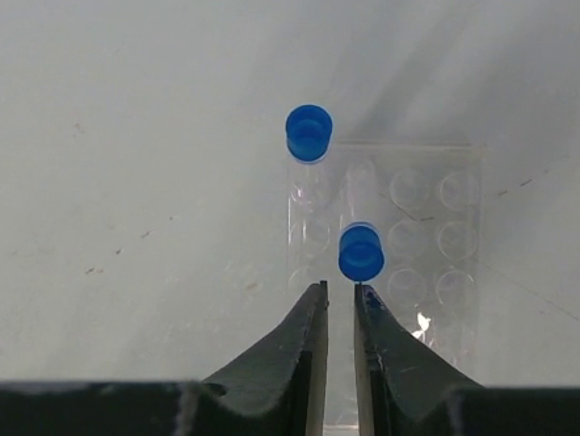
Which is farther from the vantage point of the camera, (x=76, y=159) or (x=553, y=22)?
(x=76, y=159)

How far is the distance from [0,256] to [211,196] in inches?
4.18

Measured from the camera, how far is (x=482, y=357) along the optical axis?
0.220 m

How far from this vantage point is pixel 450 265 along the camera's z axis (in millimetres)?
221

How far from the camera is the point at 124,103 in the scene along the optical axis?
0.242m

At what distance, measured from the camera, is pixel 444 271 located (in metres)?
0.221

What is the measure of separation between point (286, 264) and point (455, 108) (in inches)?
3.99

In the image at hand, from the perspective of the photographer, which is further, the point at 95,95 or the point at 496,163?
the point at 95,95

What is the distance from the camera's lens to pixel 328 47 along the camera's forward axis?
0.226 meters

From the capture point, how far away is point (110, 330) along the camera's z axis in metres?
0.247

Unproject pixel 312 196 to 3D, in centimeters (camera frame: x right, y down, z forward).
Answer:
(1.1, -0.9, 23.0)

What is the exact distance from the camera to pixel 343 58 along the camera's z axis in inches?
8.86

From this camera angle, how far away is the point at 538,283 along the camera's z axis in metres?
0.215

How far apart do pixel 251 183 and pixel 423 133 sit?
7.9 cm

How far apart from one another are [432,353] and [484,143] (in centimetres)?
15.1

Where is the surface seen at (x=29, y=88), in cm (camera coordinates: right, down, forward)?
(-11.8, -5.9, 24.8)

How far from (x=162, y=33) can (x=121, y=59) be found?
2.2 centimetres

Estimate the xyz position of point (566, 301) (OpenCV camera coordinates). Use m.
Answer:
(0.122, 0.037, 0.213)

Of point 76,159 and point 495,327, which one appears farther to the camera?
point 76,159

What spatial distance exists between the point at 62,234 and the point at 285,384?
0.664ft

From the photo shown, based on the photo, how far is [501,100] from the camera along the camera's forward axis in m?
0.215
